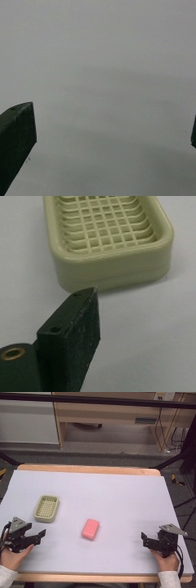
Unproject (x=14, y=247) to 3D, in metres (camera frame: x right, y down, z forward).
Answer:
(-0.065, -0.038, 0.208)

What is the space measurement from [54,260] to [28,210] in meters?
0.098

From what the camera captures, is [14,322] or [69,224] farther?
[69,224]

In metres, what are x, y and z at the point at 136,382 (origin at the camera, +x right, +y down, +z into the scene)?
(0.022, 0.050, 0.135)

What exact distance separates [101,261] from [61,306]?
0.070 m

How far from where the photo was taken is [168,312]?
0.521 ft

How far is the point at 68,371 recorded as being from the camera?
73mm

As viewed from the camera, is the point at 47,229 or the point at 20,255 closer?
the point at 47,229

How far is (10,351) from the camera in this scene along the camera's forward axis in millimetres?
73

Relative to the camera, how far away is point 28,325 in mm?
164

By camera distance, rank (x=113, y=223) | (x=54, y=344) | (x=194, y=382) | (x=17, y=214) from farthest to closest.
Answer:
1. (x=17, y=214)
2. (x=113, y=223)
3. (x=194, y=382)
4. (x=54, y=344)

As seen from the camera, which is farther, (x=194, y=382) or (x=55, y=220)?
(x=55, y=220)

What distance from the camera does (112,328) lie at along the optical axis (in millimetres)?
156

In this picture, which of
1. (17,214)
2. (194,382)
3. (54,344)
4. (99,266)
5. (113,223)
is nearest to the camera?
(54,344)

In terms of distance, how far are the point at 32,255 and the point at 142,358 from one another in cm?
11.9

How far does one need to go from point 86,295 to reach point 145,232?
0.348ft

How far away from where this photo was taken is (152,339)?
149 mm

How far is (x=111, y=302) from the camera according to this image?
0.552ft

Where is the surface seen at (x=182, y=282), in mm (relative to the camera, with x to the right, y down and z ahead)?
(63, -9, 172)

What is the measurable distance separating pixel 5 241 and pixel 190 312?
0.157 meters

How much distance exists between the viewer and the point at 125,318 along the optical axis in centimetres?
15.9

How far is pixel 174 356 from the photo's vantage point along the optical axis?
0.140 metres

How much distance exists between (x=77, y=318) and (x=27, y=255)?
13.7cm
